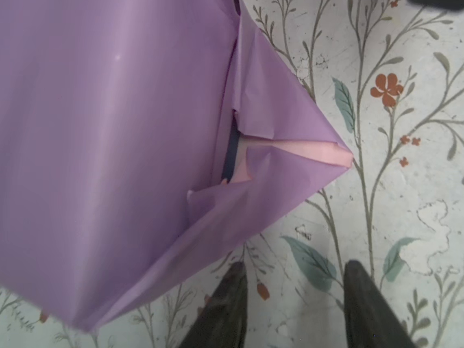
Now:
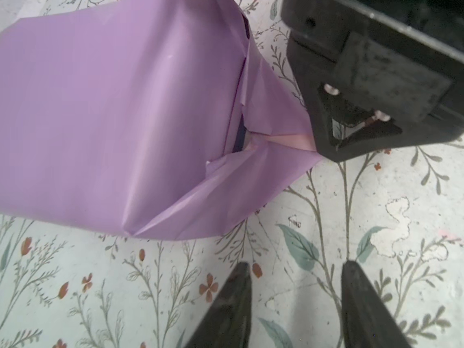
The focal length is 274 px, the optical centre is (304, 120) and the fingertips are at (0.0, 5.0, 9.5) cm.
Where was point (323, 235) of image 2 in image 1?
[340, 249]
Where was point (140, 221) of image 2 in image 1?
[100, 304]
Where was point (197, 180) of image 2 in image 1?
[177, 226]
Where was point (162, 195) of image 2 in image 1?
[127, 257]
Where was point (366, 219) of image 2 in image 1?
[393, 229]
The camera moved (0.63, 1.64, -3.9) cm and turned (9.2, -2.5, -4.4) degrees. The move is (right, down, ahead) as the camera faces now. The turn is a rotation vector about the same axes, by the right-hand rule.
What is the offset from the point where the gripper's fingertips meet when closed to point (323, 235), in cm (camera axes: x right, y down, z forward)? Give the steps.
In image 1: (340, 249)
Lens distortion: small
With the camera's turn undone = (340, 249) rotated by (-9.2, 2.5, 4.4) degrees = (344, 312)
Disparity in y = 312 - 235 = 77 px
Pixels from centre = 312 - 120 = 192 px
Depth = (focal length * move down - pixels from centre * move ahead) / disparity = (274 * 1.64 - 192 * (-3.9)) / 77 = (449.36 - (-748.8)) / 77 = 1198.16 / 77 = 15.6 cm
Right of the camera: about 1.1 cm
Down from the camera: about 6.1 cm
Offset = (right, down, depth) - fingertips = (1.1, 6.1, 15.6) - (0.0, 5.0, 9.5) = (1.1, 1.1, 6.1) cm
Between the fingers? no
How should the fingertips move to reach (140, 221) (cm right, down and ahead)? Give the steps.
In image 1: (100, 304)
Lens distortion: small
With the camera's turn undone = (100, 304) rotated by (-9.2, 2.5, 4.4) degrees = (77, 349)
Disparity in y = 349 - 221 = 128 px
Pixels from centre = 349 - 120 = 229 px
Depth = (focal length * move down - pixels from centre * move ahead) / disparity = (274 * 1.64 - 229 * (-3.9)) / 128 = (449.36 - (-893.1)) / 128 = 1342.46 / 128 = 10.5 cm
Right of the camera: about -6.3 cm
Down from the camera: about 3.6 cm
Offset = (right, down, depth) - fingertips = (-6.3, 3.6, 10.5) - (0.0, 5.0, 9.5) = (-6.3, -1.4, 1.0) cm
Between the fingers? no
